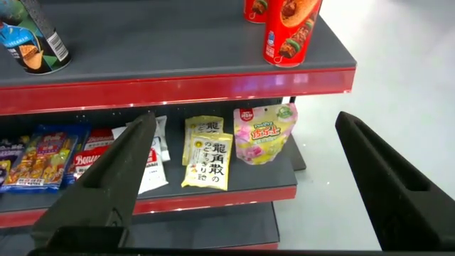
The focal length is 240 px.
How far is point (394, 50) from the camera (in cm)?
208.7
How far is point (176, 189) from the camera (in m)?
0.68
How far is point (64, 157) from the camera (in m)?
0.71
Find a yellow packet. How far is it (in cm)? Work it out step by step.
Pixel: (207, 168)
Edge pixels: (190, 158), (229, 162)
Apparent size = √((229 - 190)² + (162 - 158)²) = 39 px
Physical size ≈ 11.9 cm
Distance = focal length × physical size / apparent size = 240 × 11.9 / 39 = 73.2 cm
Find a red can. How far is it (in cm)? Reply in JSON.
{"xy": [253, 13], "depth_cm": 43.9}
